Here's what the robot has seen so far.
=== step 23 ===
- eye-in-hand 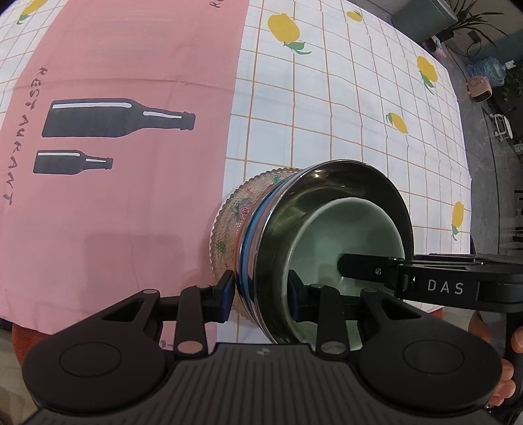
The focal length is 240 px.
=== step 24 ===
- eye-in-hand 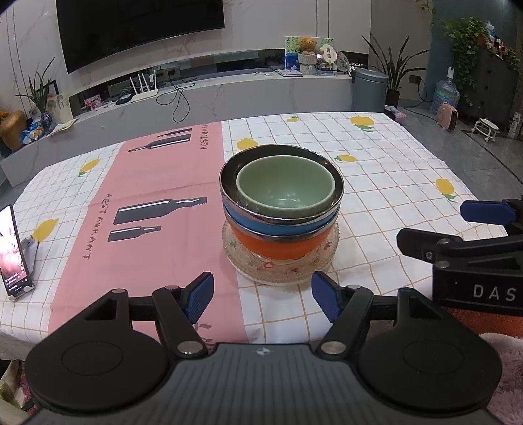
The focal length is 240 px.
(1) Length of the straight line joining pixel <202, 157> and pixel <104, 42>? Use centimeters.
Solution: 156.2
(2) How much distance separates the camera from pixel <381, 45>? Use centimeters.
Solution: 148.7
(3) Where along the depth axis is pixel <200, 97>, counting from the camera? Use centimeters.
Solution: 144.7
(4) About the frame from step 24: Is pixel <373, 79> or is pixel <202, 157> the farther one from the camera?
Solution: pixel <373, 79>
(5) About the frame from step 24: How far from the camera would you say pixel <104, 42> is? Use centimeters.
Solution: 108.6
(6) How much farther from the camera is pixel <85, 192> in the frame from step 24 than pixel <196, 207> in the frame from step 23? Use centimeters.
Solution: 23.6
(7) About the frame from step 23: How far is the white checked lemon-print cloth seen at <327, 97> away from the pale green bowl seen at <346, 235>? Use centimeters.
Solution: 19.9
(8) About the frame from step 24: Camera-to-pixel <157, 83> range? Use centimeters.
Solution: 147.5
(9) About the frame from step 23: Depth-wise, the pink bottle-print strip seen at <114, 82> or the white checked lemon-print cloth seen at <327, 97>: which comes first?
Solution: pink bottle-print strip
